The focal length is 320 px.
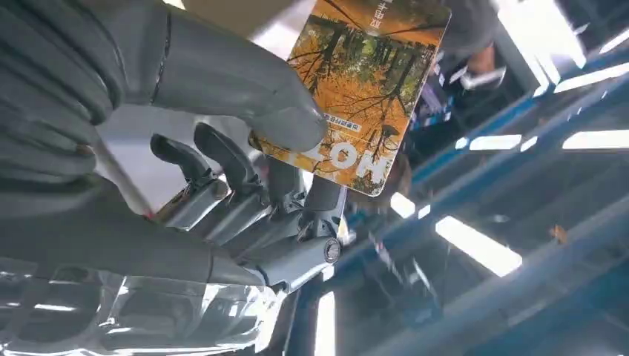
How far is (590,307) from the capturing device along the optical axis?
193.0 centimetres

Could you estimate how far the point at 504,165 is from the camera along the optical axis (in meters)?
3.965

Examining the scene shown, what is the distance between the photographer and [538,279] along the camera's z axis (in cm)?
214.6

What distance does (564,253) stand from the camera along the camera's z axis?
2.117m

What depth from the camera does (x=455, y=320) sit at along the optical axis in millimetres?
2179

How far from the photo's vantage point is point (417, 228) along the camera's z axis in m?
4.094

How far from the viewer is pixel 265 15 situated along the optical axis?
0.970ft

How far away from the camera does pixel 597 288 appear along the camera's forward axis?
192.6cm
